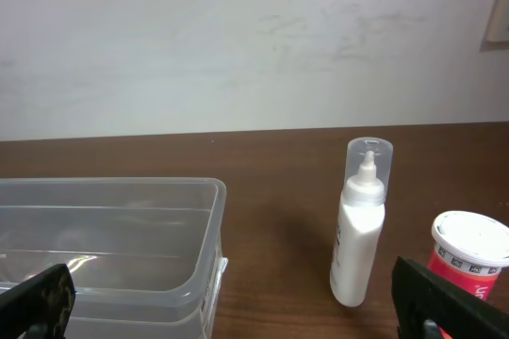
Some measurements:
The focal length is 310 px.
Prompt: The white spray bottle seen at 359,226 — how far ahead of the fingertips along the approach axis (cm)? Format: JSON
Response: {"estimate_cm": 11.2}

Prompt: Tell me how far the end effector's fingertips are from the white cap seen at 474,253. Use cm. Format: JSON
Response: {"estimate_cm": 16.9}

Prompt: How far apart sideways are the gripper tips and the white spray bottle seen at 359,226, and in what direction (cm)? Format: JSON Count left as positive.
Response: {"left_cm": -10.1}

